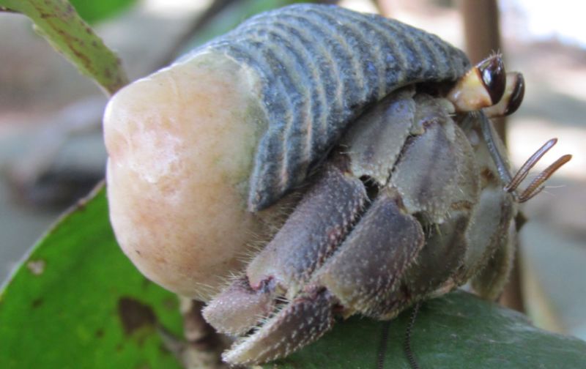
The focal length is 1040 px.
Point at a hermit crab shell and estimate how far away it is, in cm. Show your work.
Position in the image: (247, 130)
Edges: (116, 233), (397, 22)
Size in pixels = sqrt((397 - 116)^2 + (233 - 22)^2) = 351 px
Real size ≈ 2.8 cm
Depth = focal length * real size / size in pixels = 1040 * 2.8 / 351 = 8.3 cm
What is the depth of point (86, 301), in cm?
10.6
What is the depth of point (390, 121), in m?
0.086
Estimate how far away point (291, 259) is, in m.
0.081
